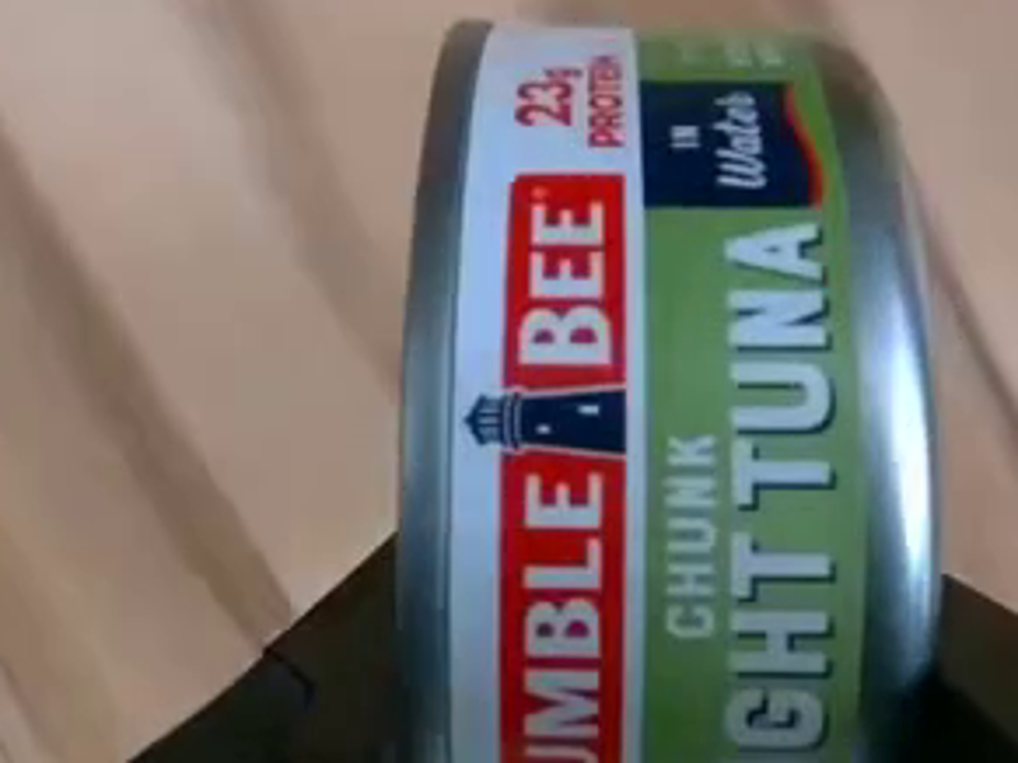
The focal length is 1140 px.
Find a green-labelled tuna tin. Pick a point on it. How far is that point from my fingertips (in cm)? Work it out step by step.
Where the fingertips would meet: at (644, 559), depth ≈ 10.9 cm
Green-labelled tuna tin: at (673, 484), depth ≈ 6.9 cm
Forward = object depth − fingertip depth = 6.9 − 10.9 = -4.0 cm
Right of the fingertips ≈ -0.2 cm
Down from the fingertips ≈ -1.1 cm
Total distance = √(forward² + right² + down²) = √((-4.0)² + (-0.2)² + (-1.1)²) = 4.2 cm
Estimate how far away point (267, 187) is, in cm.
18.5
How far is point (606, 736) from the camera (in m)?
0.071
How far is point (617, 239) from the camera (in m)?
0.074
